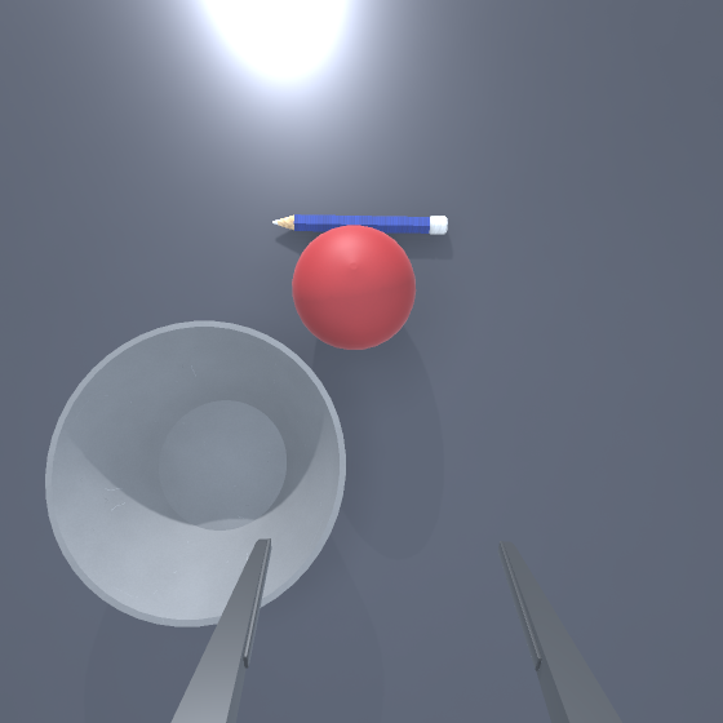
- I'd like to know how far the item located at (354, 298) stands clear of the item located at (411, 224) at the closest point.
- 1.7cm
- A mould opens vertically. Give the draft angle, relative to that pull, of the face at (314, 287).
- 50 deg
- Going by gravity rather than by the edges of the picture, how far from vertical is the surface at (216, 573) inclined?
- 34 deg
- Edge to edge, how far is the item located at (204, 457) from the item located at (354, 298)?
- 1.6cm
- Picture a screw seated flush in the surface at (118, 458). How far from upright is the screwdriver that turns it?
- 56 deg
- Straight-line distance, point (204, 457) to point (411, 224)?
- 15.6cm
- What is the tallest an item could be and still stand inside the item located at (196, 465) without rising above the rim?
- 4.1cm
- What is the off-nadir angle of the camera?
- 11 deg
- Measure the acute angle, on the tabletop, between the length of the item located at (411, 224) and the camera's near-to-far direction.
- 89 deg
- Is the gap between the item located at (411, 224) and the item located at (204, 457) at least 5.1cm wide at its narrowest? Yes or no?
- yes
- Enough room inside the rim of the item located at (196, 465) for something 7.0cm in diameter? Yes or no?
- yes
